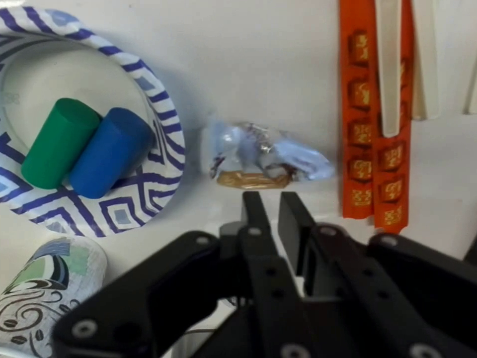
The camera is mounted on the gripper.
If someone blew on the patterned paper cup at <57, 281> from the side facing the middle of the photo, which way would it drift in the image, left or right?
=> left
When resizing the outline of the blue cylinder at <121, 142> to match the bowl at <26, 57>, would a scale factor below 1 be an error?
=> yes
